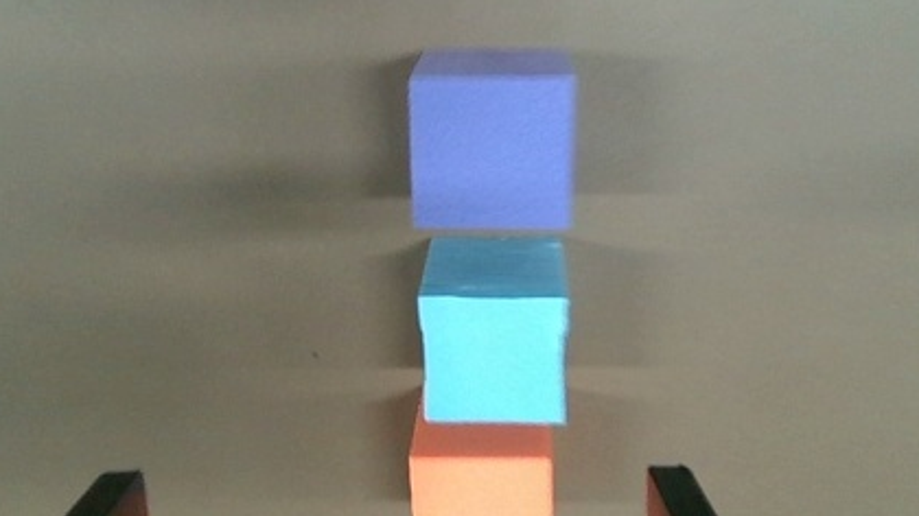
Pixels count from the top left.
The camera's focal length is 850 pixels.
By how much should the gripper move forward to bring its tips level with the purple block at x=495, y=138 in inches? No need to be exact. The approach-axis offset between the TCP and the purple block at x=495, y=138 is 6 inches.
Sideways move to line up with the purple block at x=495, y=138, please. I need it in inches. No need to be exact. Laterally, the purple block at x=495, y=138 lies away from the gripper tips by 1 inch to the right.
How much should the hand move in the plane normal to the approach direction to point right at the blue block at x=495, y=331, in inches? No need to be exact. The in-plane displacement from the gripper axis to the blue block at x=495, y=331 amounts to 1 inch right and 1 inch down.
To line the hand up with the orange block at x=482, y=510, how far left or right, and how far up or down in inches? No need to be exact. To center the orange block at x=482, y=510 on the tool axis, the gripper moves 1 inch to the right and 4 inches down.
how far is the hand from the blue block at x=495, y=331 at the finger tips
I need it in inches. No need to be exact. The blue block at x=495, y=331 lies roughly 7 inches from the fingertips.
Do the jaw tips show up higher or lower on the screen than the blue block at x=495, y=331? The jaw tips are lower in the photo.
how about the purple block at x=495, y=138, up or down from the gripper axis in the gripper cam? In the gripper's camera frame, the direction toward the purple block at x=495, y=138 is up.
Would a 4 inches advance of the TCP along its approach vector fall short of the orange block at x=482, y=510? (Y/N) Y.
